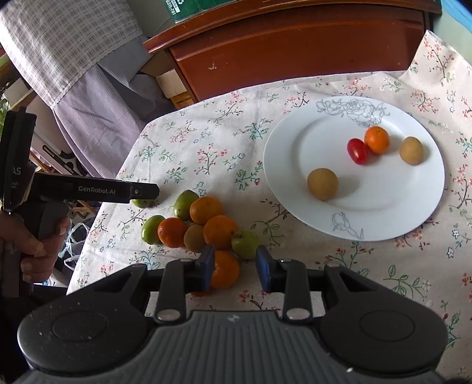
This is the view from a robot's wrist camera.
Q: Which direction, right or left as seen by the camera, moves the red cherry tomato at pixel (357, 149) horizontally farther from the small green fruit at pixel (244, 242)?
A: Right
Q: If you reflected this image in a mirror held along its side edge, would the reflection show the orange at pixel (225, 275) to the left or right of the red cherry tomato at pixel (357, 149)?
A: Right
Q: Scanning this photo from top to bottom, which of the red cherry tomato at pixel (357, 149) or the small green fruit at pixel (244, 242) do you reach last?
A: The small green fruit
